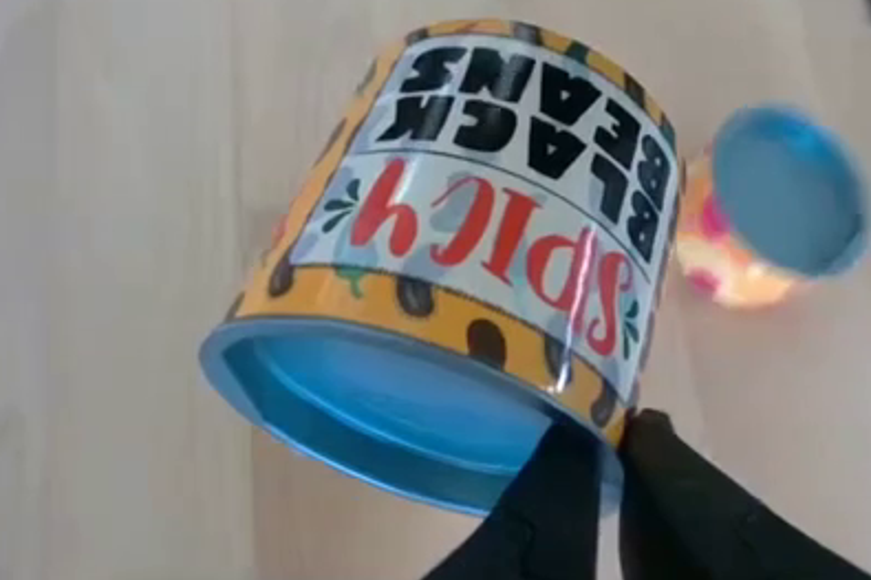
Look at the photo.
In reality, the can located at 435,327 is 2 inches wide.
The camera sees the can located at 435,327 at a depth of 3 inches.
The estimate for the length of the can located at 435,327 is 3 inches.
